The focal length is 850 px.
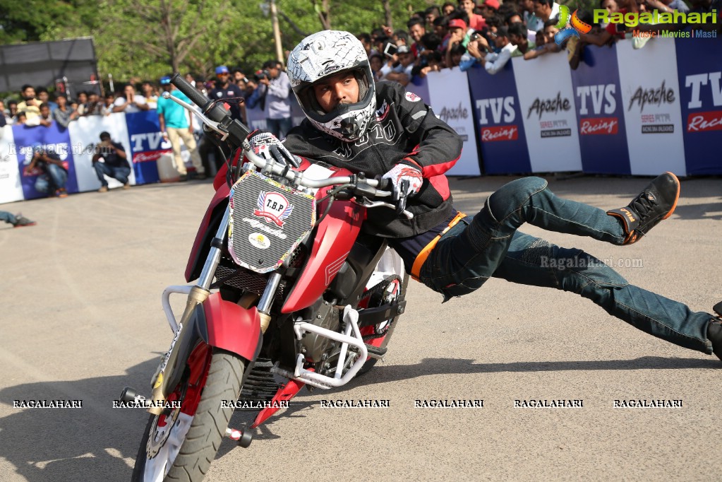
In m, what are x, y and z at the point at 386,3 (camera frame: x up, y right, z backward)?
(7.08, 0.76, -25.30)

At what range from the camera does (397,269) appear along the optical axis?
4789 millimetres

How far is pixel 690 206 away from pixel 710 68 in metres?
1.59

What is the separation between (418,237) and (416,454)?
111 centimetres

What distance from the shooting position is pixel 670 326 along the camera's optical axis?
4.23 m

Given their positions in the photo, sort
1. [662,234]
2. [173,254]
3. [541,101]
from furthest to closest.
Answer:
[541,101]
[173,254]
[662,234]

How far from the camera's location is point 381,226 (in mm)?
4191

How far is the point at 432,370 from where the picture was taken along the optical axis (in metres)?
4.96

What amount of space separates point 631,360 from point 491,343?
94 centimetres

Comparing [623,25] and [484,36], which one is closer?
[623,25]

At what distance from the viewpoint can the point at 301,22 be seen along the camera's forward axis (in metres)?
35.7

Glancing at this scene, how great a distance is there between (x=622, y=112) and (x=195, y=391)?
8050mm

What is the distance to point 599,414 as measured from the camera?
13.1 ft

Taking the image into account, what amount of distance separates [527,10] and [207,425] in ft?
34.5

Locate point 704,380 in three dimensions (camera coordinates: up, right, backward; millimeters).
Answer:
(-687, 1691, -4184)

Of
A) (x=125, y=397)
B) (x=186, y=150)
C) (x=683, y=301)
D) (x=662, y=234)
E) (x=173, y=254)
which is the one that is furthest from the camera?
(x=186, y=150)

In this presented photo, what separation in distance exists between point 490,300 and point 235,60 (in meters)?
33.9

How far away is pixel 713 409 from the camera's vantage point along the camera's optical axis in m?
3.83

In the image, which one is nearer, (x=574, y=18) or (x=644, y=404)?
(x=644, y=404)

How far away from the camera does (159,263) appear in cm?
926

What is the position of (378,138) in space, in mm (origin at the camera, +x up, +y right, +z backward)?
(526, 90, -4344)

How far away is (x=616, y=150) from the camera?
1048cm

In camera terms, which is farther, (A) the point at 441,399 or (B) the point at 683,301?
(B) the point at 683,301
